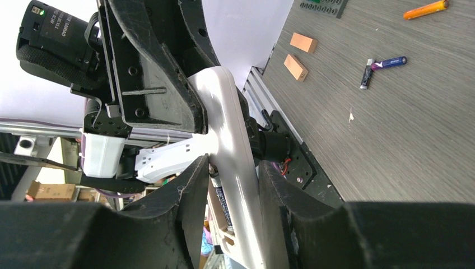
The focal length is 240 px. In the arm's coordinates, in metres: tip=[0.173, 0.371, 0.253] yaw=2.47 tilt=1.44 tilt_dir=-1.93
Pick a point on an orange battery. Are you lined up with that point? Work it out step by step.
Orange battery: pixel (413, 14)
Where the gripper would land if lowered vertically: (455, 186)
Gap right in the image ≈ 0.017 m, ignoring height (the point only appears left of the landing spot because of the viewpoint)
Gap up in the image ≈ 0.200 m
Image right, in the arm's axes = (cos(yaw), sin(yaw)) = (cos(2.47), sin(2.47)) = (-0.783, 0.622)
Image up, in the arm's axes = (-sin(yaw), cos(yaw)) = (-0.622, -0.783)
Move = gap right × image right + gap up × image up = 0.017 × (-0.783, 0.622) + 0.200 × (-0.622, -0.783) = (-0.138, -0.146) m
New position = tip + move = (0.173, 0.371) + (-0.138, -0.146) = (0.035, 0.225) m
Distance to move = √((-0.138)² + (-0.146)²) = 0.201 m
Lined up (within 0.02 m)? 0.201 ≥ 0.02, so no
